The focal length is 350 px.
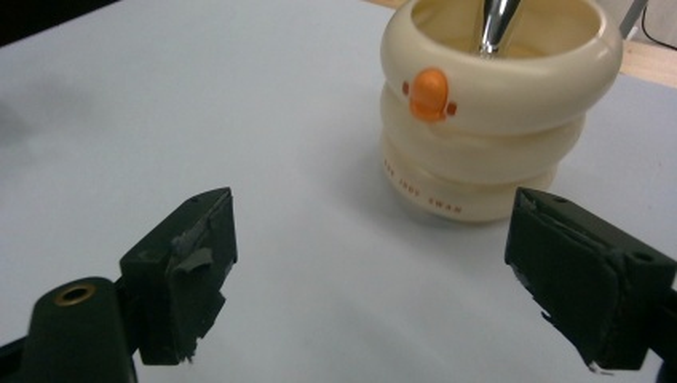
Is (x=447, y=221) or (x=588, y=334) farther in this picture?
(x=447, y=221)

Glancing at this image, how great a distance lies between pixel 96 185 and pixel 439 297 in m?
0.25

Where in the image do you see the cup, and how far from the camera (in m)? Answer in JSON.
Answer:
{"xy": [489, 120], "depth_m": 0.138}

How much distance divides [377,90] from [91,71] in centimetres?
29.3

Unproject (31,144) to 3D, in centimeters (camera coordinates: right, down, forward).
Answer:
(-25.4, -3.9, 28.6)

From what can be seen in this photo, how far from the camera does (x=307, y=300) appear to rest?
182 millimetres

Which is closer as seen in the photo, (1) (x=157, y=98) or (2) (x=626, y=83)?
(2) (x=626, y=83)

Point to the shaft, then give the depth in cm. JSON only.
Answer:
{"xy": [497, 24], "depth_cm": 17.6}

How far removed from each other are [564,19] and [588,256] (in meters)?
0.15

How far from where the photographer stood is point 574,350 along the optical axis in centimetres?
15.6

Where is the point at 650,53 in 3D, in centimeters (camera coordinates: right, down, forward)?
(28.9, -12.7, 31.9)

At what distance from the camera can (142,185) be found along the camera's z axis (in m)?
0.25

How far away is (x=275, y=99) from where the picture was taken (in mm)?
294

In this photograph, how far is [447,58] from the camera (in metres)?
0.14

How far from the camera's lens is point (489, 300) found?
0.568 ft

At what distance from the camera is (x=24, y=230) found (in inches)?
9.04

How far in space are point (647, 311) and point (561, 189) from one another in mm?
170

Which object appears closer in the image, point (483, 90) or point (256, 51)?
point (483, 90)

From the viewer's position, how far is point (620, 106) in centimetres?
25.2
